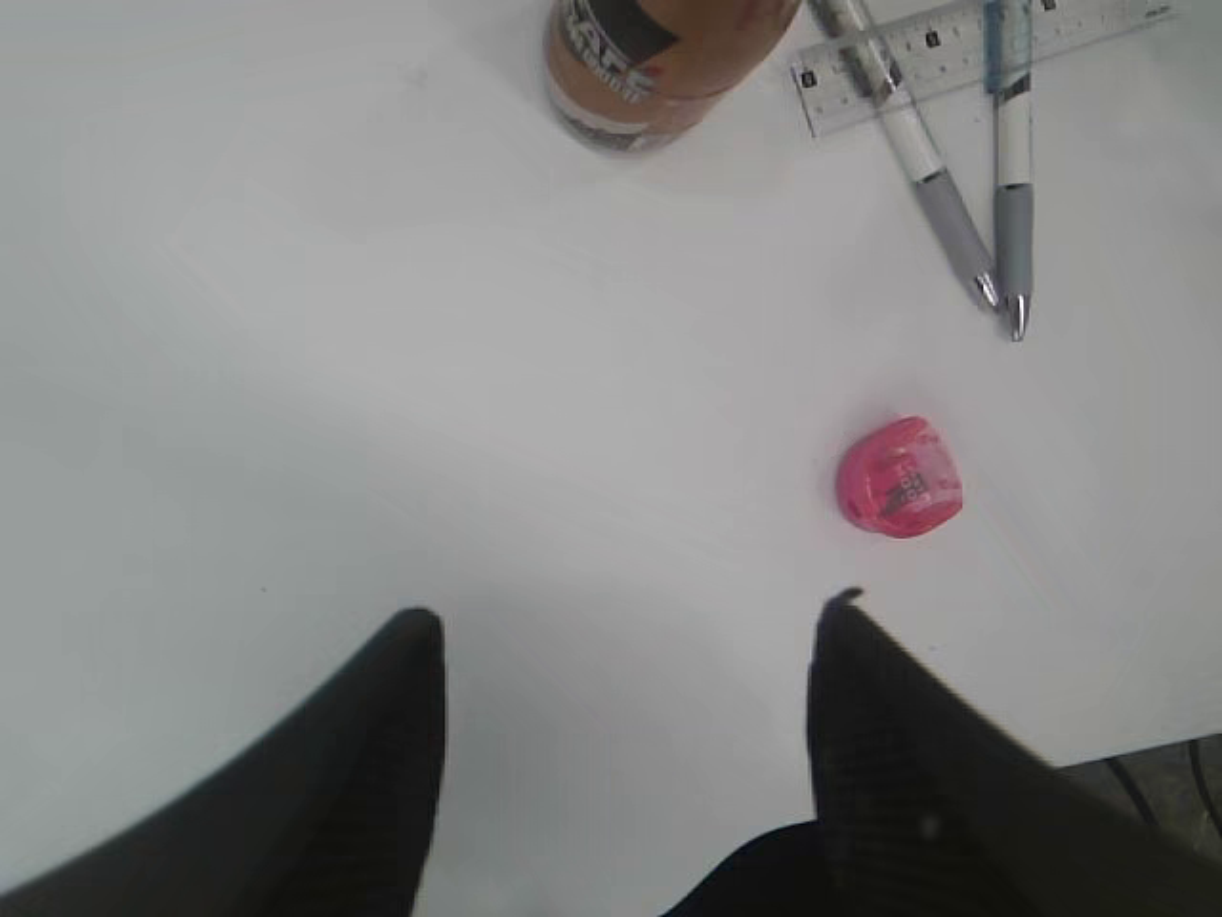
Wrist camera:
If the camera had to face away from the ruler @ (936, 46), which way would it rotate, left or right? Left
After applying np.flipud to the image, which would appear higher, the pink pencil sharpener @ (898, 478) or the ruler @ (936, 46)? The pink pencil sharpener
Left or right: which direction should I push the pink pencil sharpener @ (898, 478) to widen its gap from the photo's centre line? Right
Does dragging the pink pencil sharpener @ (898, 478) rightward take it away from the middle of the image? Yes
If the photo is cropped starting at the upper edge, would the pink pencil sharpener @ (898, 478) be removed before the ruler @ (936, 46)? No
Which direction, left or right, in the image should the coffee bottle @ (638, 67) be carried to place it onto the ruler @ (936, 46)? Right
